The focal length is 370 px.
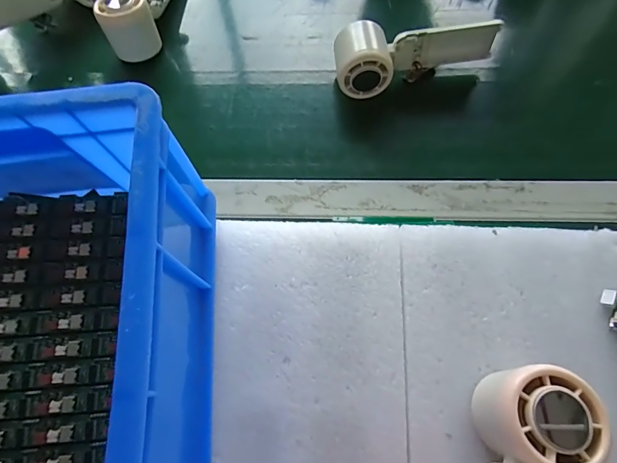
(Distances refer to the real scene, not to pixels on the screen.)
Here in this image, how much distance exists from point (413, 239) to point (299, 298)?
0.10 meters

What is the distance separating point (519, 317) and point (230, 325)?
21.7cm

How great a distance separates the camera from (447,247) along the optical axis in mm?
295

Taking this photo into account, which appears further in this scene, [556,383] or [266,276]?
[266,276]

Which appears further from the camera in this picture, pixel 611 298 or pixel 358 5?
pixel 358 5

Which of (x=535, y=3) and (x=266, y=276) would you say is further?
(x=535, y=3)

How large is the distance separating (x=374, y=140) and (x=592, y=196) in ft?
0.68

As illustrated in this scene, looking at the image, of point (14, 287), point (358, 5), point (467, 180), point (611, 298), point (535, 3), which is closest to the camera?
point (14, 287)

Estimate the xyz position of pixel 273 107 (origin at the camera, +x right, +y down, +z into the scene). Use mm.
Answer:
(-38, -135, 404)

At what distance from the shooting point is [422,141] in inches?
14.97

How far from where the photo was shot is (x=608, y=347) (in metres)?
0.27

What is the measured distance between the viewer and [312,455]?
0.25m

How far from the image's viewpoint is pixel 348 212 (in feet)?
1.15

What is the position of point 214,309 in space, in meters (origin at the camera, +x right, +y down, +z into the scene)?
(-0.073, 0.061, 0.287)

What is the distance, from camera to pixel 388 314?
279 millimetres

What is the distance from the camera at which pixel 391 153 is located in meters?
0.38

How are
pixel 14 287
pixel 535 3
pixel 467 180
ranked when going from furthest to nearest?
pixel 535 3 > pixel 467 180 > pixel 14 287

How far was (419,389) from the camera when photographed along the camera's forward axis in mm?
260

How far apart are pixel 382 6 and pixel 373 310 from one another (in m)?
0.96

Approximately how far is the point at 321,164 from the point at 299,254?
117 mm

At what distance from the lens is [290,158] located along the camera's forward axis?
381 mm

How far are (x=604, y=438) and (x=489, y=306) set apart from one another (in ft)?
0.33

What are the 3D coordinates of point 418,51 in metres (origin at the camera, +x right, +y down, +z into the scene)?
(0.116, -0.189, 0.390)
